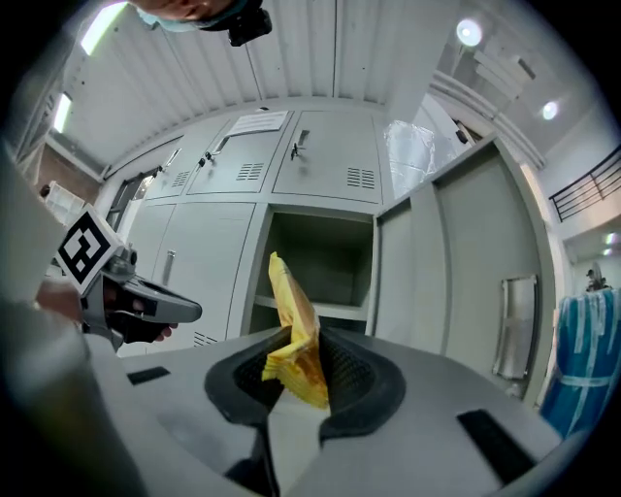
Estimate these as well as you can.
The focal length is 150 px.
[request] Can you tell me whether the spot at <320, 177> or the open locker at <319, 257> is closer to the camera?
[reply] spot at <320, 177>
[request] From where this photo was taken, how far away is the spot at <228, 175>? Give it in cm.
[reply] 35.3
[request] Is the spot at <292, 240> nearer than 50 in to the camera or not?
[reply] yes
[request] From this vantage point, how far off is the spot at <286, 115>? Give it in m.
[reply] 0.421
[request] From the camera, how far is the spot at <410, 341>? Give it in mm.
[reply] 155
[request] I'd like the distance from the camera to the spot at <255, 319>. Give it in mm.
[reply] 357
